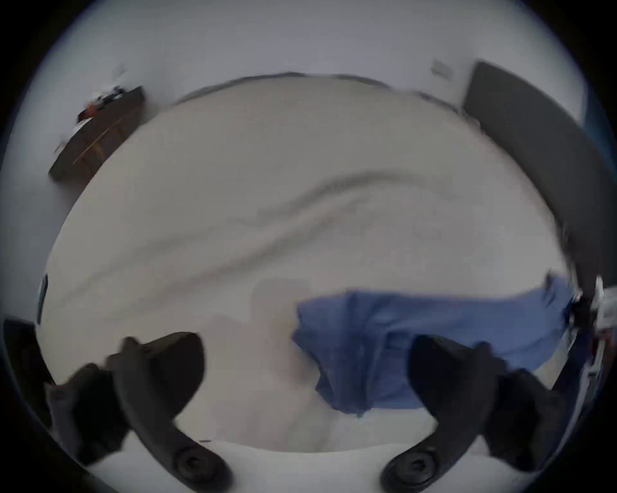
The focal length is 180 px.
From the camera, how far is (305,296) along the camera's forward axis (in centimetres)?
16.0

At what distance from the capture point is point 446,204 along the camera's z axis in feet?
0.718

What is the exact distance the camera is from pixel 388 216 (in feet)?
0.670

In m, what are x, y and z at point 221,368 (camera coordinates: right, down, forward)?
(-0.077, 0.107, 0.125)

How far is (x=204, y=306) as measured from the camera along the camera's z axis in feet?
0.502

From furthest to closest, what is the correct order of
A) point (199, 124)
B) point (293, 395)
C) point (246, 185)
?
point (199, 124)
point (246, 185)
point (293, 395)

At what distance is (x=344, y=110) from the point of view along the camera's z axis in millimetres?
372

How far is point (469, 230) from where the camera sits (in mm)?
197

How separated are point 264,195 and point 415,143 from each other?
0.330 meters

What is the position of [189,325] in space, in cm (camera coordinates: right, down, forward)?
(-11.6, 7.6, 14.3)

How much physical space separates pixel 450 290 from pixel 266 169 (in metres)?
0.284

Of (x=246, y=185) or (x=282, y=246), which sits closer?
(x=282, y=246)

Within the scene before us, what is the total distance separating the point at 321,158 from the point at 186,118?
1.948 ft

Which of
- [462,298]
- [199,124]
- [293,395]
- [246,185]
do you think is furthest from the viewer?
[199,124]

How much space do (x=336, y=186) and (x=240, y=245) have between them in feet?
0.454

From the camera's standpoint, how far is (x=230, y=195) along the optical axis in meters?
0.222

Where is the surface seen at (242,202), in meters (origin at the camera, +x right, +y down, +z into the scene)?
(-0.083, -0.056, 0.215)

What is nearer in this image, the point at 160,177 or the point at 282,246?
the point at 282,246

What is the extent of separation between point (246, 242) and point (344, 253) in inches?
4.01

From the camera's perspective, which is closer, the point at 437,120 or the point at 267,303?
the point at 267,303

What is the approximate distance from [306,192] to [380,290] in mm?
143

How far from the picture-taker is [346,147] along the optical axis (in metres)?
0.274

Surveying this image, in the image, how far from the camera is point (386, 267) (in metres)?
0.174
